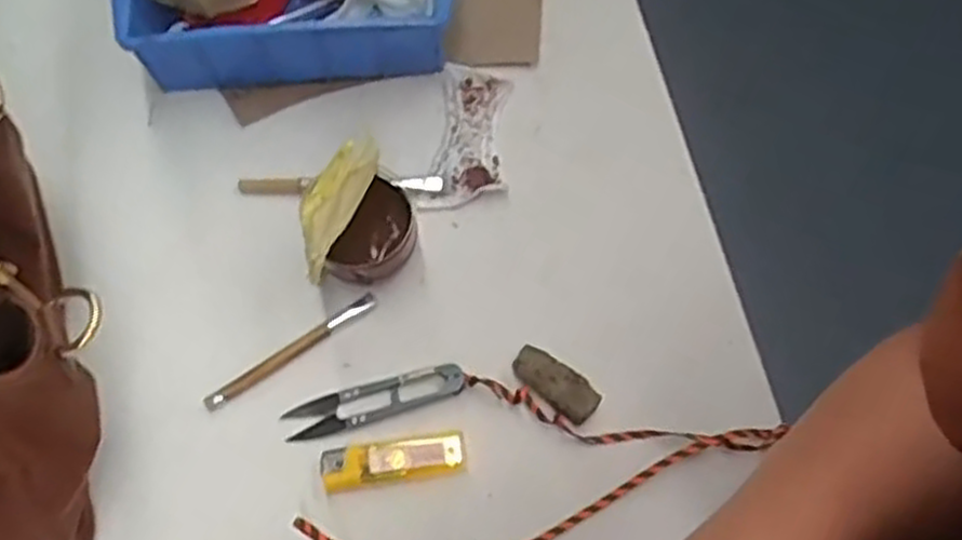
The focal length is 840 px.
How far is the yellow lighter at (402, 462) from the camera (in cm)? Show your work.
Opposite edges: (320, 473), (465, 450)
Real span ~ 8.0 cm
Apparent span = sqrt((465 - 320)**2 + (473 - 450)**2) = 147 px
Depth = focal length * real span / apparent span = 840 * 8.0 / 147 = 45.7 cm
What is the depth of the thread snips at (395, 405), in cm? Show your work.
Opposite edges: (286, 439), (465, 385)
Real span ~ 10.5 cm
Apparent span = sqrt((465 - 286)**2 + (439 - 385)**2) = 187 px
Depth = focal length * real span / apparent span = 840 * 10.5 / 187 = 47.2 cm
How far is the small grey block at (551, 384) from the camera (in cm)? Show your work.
Opposite edges: (518, 352), (594, 413)
Real span ~ 5.5 cm
Apparent span = sqrt((594 - 518)**2 + (413 - 352)**2) = 97 px
Depth = focal length * real span / apparent span = 840 * 5.5 / 97 = 47.6 cm
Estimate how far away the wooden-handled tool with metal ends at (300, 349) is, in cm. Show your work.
Opposite edges: (205, 407), (375, 298)
Real span ~ 11.6 cm
Apparent span = sqrt((375 - 205)**2 + (407 - 298)**2) = 202 px
Depth = focal length * real span / apparent span = 840 * 11.6 / 202 = 48.2 cm
